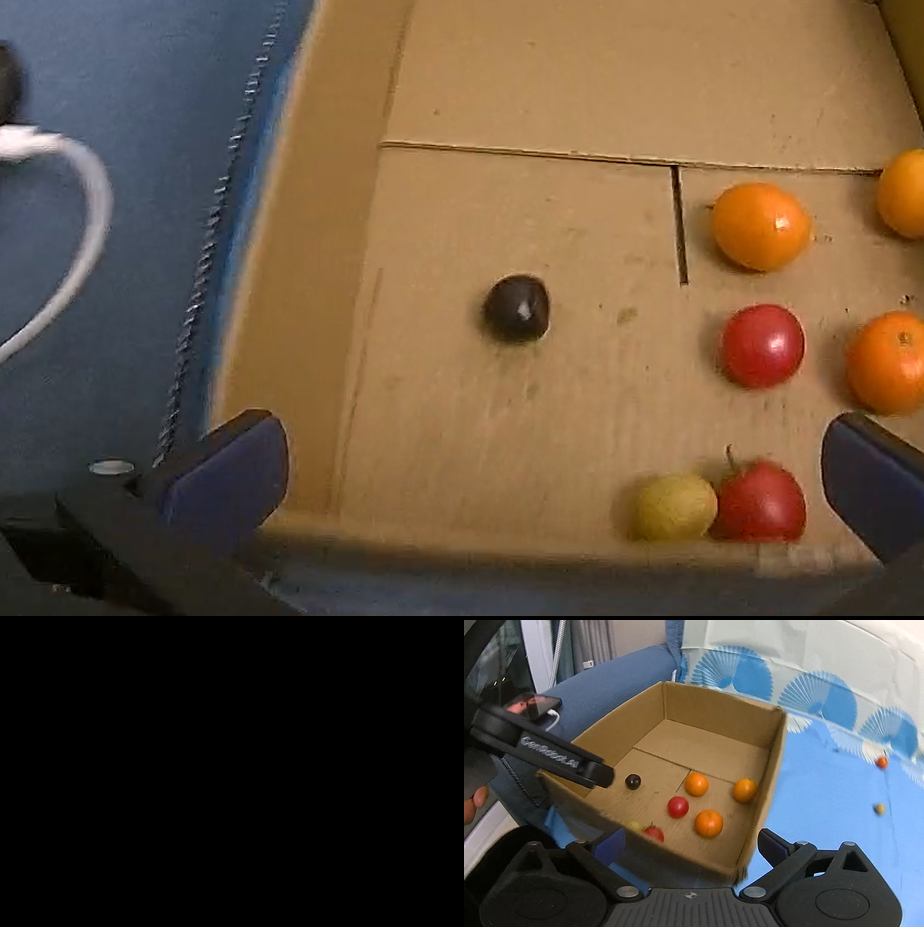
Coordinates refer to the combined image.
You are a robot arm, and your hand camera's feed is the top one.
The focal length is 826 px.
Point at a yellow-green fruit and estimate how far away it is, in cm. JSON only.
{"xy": [674, 507], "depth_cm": 25.8}
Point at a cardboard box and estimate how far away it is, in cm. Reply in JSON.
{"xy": [317, 190], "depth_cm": 27.4}
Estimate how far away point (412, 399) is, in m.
0.299
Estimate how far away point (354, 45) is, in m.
0.315
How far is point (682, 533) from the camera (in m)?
0.254
